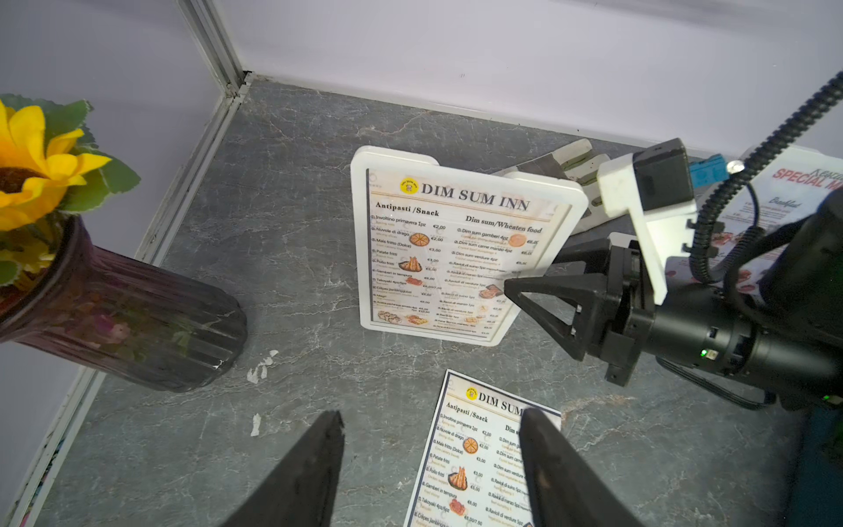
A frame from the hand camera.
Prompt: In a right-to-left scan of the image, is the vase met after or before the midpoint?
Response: After.

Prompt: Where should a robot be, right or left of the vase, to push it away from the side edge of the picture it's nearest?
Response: Left.

